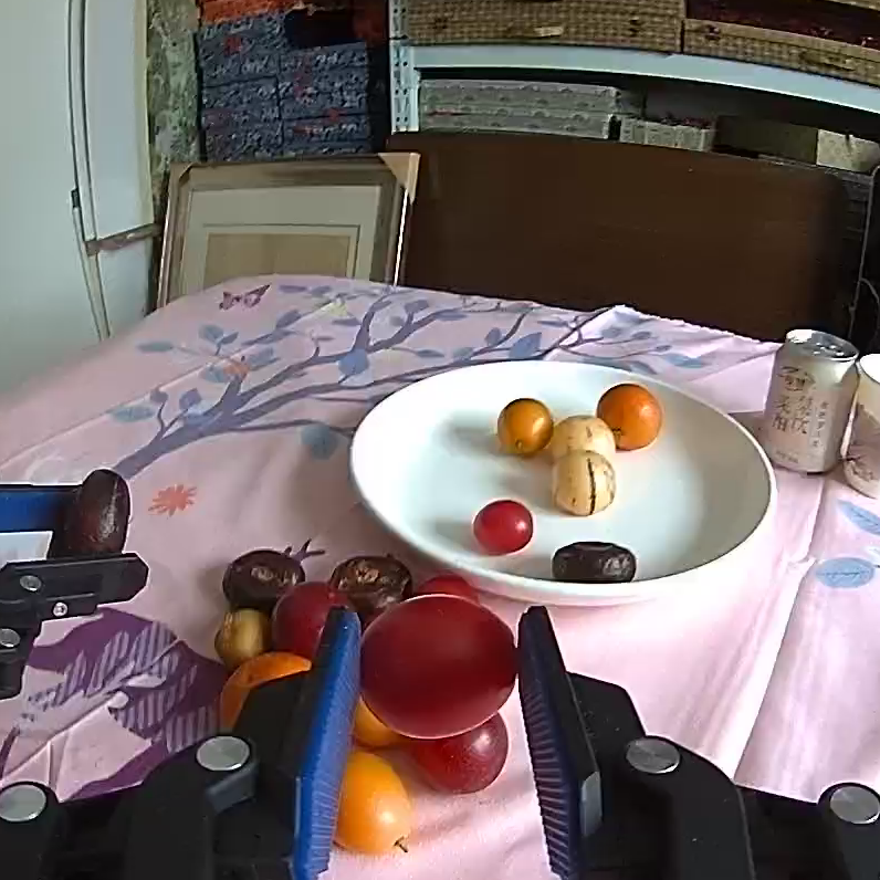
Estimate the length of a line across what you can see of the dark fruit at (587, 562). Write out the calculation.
Actual size ≈ 4.0 cm
Opposite edges: (552, 562), (636, 562)
Size in pixels = 636 − 552 = 84 px
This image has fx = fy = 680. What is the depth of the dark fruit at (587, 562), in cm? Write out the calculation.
Distance from the camera = focal length × actual size / size in pixels = 680 × 4.0 / 84 = 32.4 cm
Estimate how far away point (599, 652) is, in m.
0.31
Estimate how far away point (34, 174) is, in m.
1.22
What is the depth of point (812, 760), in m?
0.24
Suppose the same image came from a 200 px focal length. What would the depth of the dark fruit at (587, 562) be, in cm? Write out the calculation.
Distance from the camera = focal length × actual size / size in pixels = 200 × 4.0 / 84 = 9.5 cm
